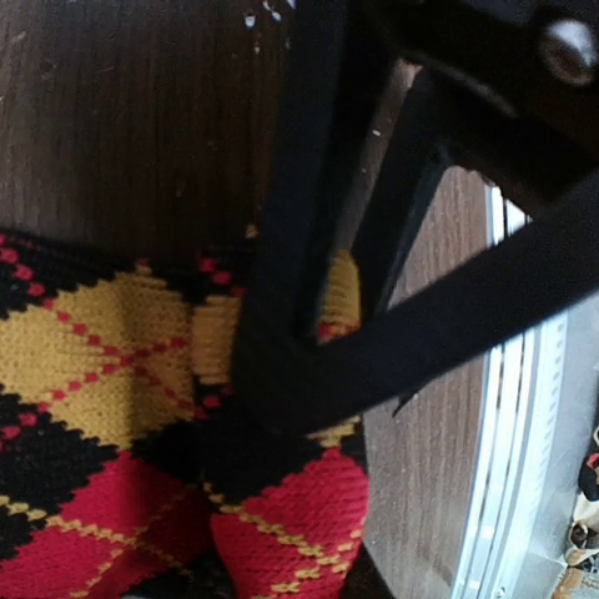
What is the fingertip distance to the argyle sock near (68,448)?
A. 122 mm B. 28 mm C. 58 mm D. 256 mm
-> C.
